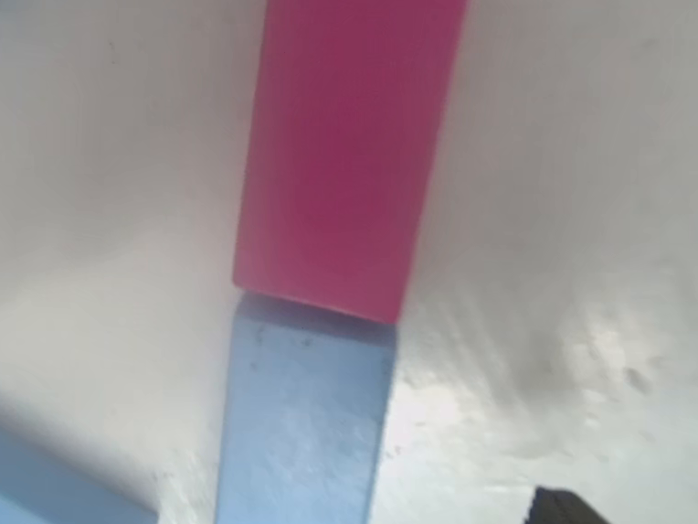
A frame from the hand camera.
Judging from the image, how far is the building blocks located at (360,93) from the spot at pixel (82,3)? Roughly 0.05 m.
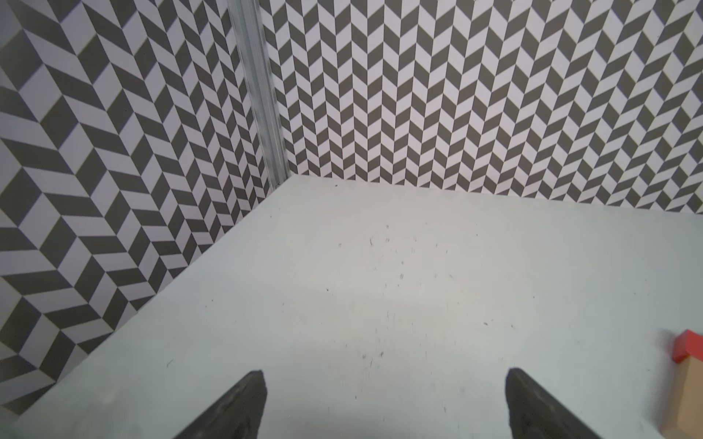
Judging from the image, how far is the spot at pixel (419,366) from the spot at pixel (104,416)? Roughly 0.22 m.
